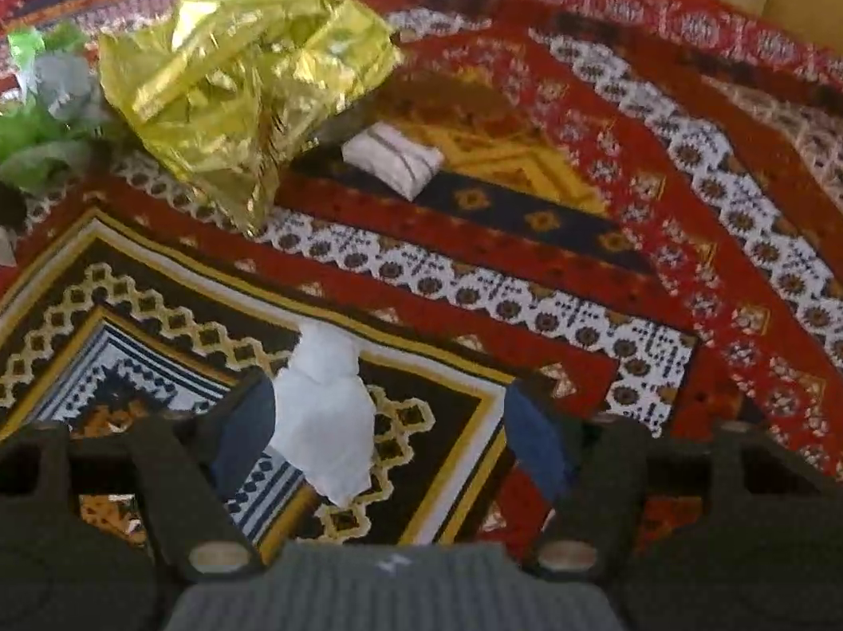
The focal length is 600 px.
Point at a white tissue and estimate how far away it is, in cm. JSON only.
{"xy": [324, 410], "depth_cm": 18.7}
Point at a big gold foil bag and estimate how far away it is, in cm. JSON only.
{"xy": [226, 87], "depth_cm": 27.1}
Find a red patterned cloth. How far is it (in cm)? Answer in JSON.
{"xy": [648, 223], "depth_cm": 25.0}
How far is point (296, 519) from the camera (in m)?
0.18
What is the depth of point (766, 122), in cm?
28.5
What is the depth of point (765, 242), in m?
0.24
